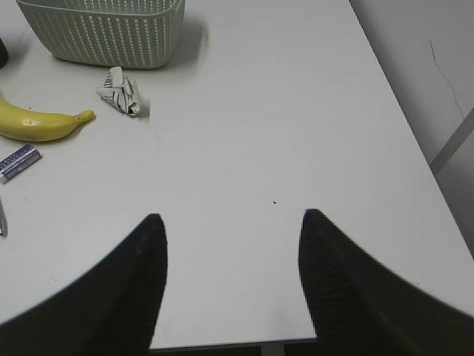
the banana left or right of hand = Left
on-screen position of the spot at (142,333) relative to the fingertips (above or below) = Below
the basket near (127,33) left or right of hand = Left
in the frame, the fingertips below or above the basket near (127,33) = Below
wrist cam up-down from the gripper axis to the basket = Up: 3.3 centimeters
